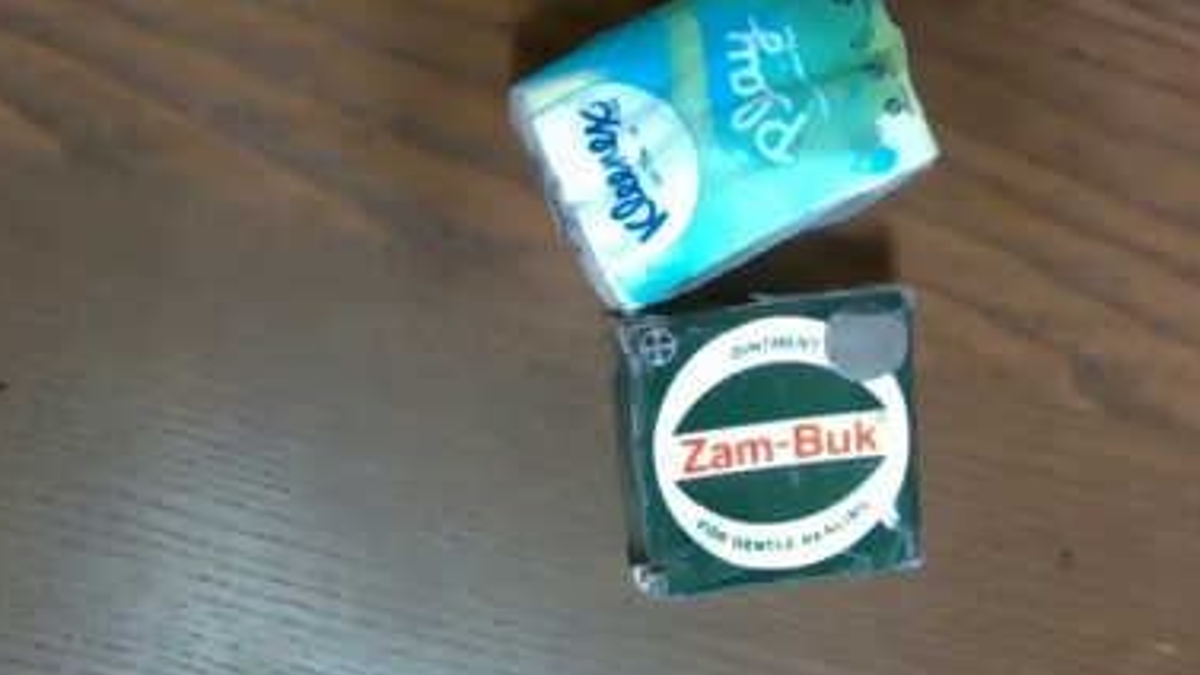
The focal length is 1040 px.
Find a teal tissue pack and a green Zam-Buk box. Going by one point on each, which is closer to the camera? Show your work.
Teal tissue pack: pixel (724, 128), depth ≈ 20.2 cm
Green Zam-Buk box: pixel (765, 415), depth ≈ 22.3 cm
Depths: 20.2 < 22.3
Closer to the camera: teal tissue pack
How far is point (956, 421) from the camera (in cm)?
24.9
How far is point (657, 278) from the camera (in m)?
0.211
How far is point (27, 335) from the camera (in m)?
0.237
